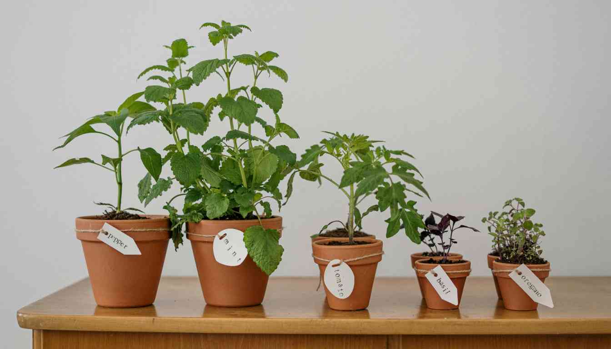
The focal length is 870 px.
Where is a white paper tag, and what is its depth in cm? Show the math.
Position in the image: (532, 285)
Edges: (515, 269), (553, 306)
Apparent size = sqrt((553 - 515)^2 + (306 - 269)^2) = 53 px
Actual size: about 6.8 cm
Depth = focal length * actual size / apparent size = 870 * 6.8 / 53 = 111.6 cm
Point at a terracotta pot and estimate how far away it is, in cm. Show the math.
Position in the image: (122, 267)
Edges: (112, 306), (137, 220)
Apparent size = sqrt((137 - 112)^2 + (306 - 220)^2) = 90 px
Actual size: about 11.7 cm
Depth = focal length * actual size / apparent size = 870 * 11.7 / 90 = 113.1 cm
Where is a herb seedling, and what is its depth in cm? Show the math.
Position in the image: (368, 181)
Edges: (310, 148), (424, 226)
Apparent size = sqrt((424 - 310)^2 + (226 - 148)^2) = 138 px
Actual size: about 17.6 cm
Depth = focal length * actual size / apparent size = 870 * 17.6 / 138 = 111.0 cm
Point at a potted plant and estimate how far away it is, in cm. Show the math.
Position in the image: (225, 165)
Edges: (211, 23), (240, 304)
Apparent size = sqrt((240 - 211)^2 + (304 - 23)^2) = 282 px
Actual size: about 37.2 cm
Depth = focal length * actual size / apparent size = 870 * 37.2 / 282 = 114.8 cm
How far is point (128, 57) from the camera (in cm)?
149.4
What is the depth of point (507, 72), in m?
1.464
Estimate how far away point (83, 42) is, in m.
1.496
